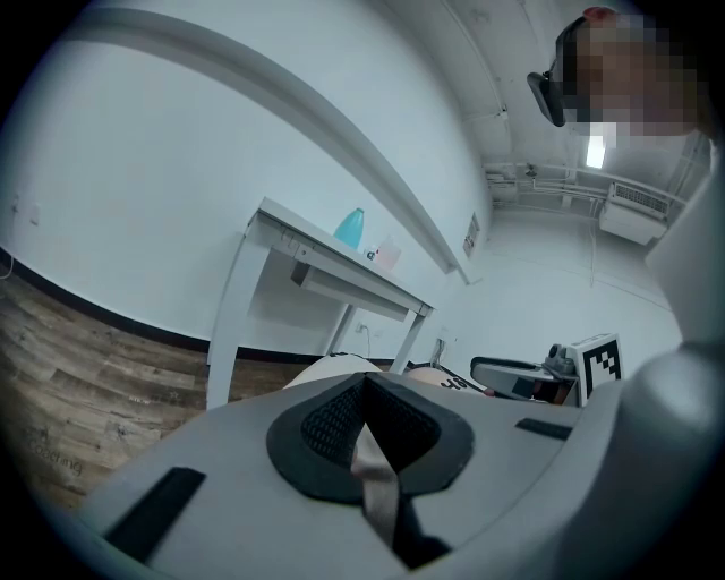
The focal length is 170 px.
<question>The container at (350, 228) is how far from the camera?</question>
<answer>46.1 cm</answer>
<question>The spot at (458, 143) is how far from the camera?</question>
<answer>135.4 cm</answer>
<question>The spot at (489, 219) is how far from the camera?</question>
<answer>236.9 cm</answer>
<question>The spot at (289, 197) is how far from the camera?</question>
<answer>82.6 cm</answer>
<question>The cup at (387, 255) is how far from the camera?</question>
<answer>56.5 cm</answer>
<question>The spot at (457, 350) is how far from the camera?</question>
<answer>233.2 cm</answer>
